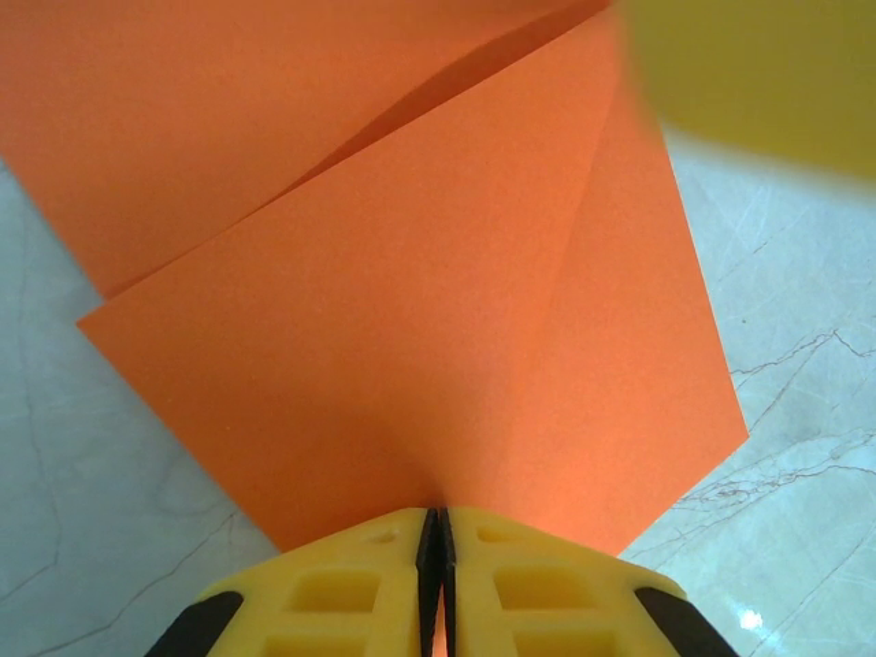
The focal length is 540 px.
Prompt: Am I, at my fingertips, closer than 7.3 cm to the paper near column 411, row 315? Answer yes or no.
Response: yes

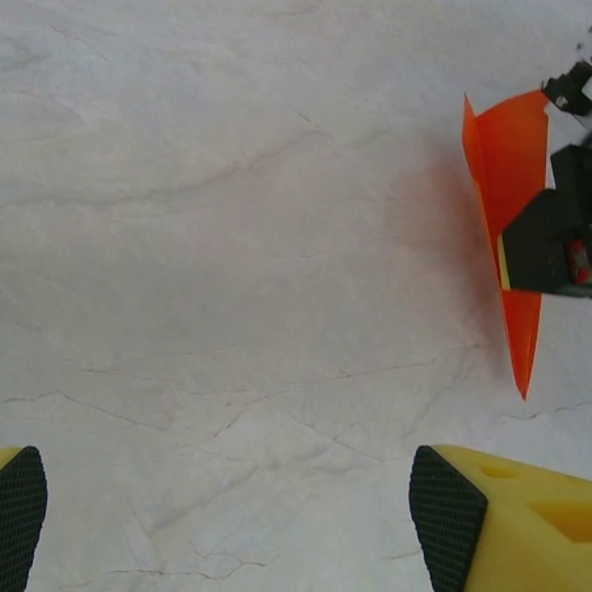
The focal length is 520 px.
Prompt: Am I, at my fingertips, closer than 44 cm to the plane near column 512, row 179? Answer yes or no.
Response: yes

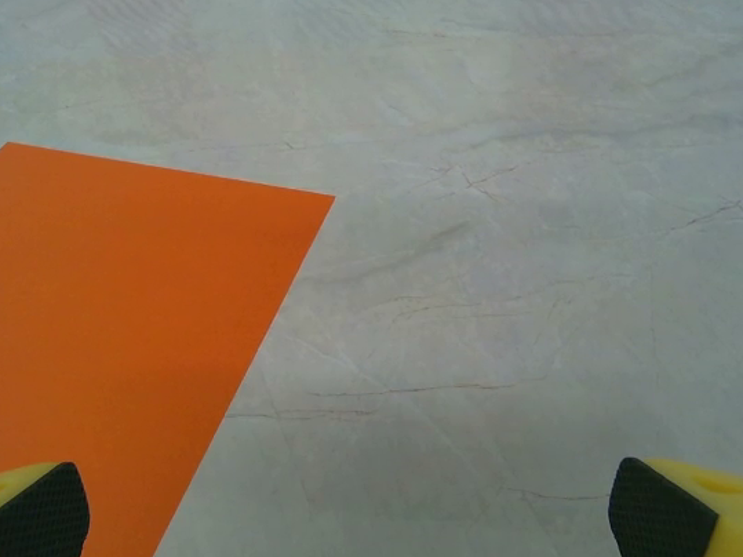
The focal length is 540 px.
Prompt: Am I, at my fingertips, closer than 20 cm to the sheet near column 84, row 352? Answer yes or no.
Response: yes

